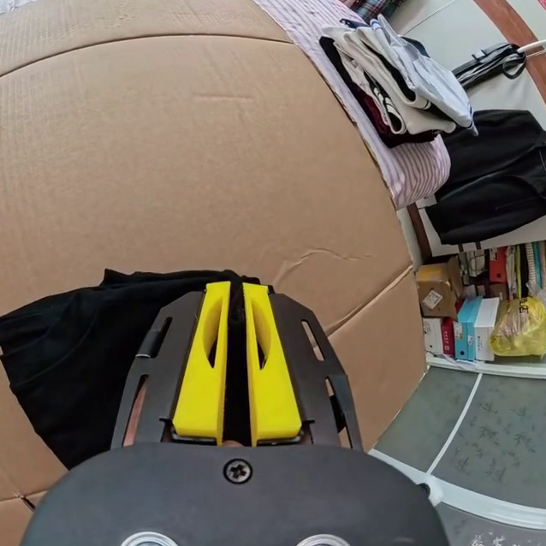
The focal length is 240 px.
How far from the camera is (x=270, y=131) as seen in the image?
360 mm

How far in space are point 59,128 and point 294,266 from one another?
0.38m

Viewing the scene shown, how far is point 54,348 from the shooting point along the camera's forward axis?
166 millimetres

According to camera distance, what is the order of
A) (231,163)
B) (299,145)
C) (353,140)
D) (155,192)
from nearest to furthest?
(155,192), (231,163), (299,145), (353,140)

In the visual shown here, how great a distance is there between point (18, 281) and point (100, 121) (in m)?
0.23

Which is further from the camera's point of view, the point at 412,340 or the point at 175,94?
the point at 412,340

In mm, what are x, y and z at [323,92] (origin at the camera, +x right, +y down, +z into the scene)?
(131, -404, 462)

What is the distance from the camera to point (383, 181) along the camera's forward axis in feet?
1.65

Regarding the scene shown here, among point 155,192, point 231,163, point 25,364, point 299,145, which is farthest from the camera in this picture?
point 299,145

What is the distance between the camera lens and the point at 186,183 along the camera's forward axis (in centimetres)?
27.8

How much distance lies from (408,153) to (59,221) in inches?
35.69

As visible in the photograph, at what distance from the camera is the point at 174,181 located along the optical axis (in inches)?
10.60

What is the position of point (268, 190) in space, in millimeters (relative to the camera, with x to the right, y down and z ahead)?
(-4, -119, 338)

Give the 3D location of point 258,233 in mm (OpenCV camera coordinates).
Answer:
(-19, -53, 319)

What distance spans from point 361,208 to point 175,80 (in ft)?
1.28

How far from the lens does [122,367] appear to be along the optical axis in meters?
0.20

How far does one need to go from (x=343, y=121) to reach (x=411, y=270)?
1.176ft

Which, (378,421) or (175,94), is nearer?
(175,94)

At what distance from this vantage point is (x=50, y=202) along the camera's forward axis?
0.619ft

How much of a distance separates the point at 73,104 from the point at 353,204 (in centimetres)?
48.0

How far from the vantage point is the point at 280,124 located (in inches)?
14.70

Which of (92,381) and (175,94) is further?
(175,94)

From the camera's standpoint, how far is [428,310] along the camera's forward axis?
77.84 inches
